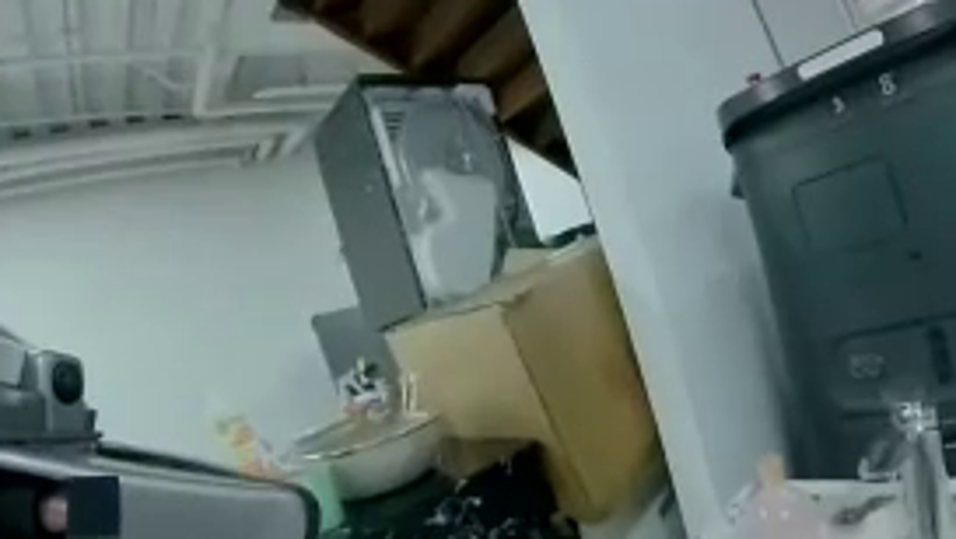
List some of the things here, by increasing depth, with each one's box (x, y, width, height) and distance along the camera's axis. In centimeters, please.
- metal bowl: [287, 413, 154, 87], 84.4 cm
- cardboard box: [389, 242, 273, 280], 93.8 cm

